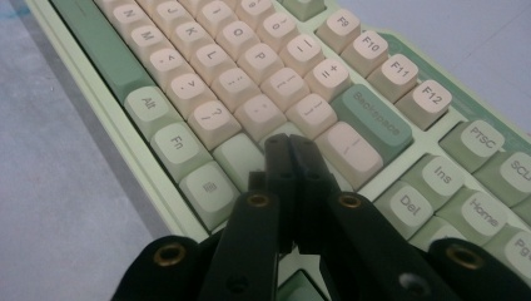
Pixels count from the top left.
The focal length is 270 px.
Would turning the camera right swing it away from or toward the keys @ (350, 151)?
Toward
In a horizontally flipped, selfie-style version of this photo, is the keys @ (350, 151) on the right or left?
Left
